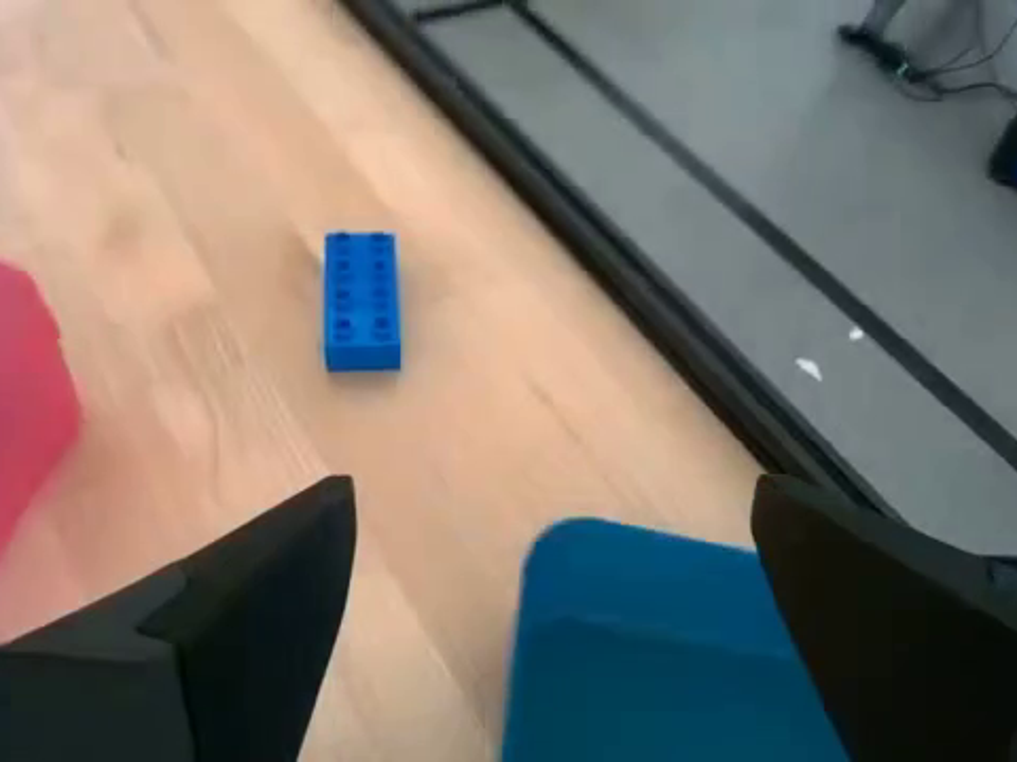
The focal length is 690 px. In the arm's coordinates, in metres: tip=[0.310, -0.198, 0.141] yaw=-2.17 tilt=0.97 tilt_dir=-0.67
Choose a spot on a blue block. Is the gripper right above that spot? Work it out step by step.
Blue block: pixel (363, 301)
Where the gripper would land: (469, 691)
Offset right in the image ≈ -0.050 m
Offset up in the image ≈ 0.148 m
Image right, in the arm's axes = (cos(yaw), sin(yaw)) = (cos(-2.17), sin(-2.17)) = (-0.564, -0.826)
Image up, in the arm's axes = (-sin(yaw), cos(yaw)) = (0.826, -0.564)
Move = offset right × image right + offset up × image up = -0.050 × (-0.564, -0.826) + 0.148 × (0.826, -0.564) = (0.150, -0.042) m
Goal = tip + move = (0.310, -0.198) + (0.150, -0.042) = (0.460, -0.240) m
Distance to move = √(0.150² + (-0.042)²) = 0.156 m
Lined up (within 0.02 m)? 0.156 ≥ 0.02, so no
